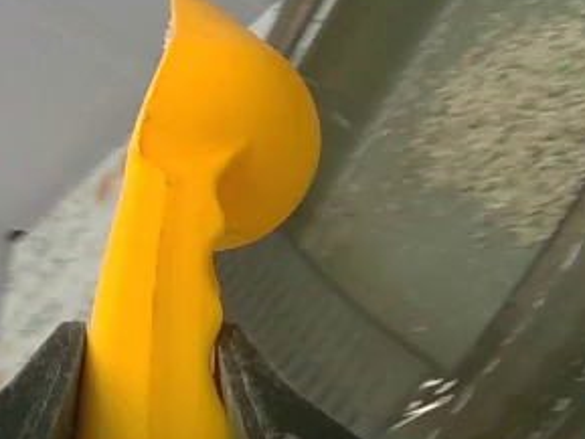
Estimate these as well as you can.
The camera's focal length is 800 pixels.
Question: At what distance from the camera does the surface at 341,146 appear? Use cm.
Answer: 48.2 cm

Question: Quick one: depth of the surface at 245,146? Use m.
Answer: 0.192 m

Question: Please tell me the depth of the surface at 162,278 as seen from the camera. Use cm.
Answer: 14.2 cm

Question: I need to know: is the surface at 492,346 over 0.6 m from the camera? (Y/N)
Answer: N

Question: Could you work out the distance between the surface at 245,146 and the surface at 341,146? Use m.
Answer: 0.293 m

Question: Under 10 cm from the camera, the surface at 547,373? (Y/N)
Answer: N

